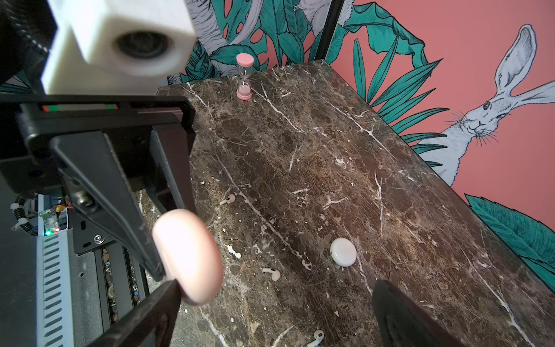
**Question:** In the camera image, which side of the marble at <324, 176> is the hand on: right or left?
**Answer:** Left

**Question:** Is the marble at <324, 176> down or up from the earbud at <276, 273>, going by the image?
**Answer:** Up

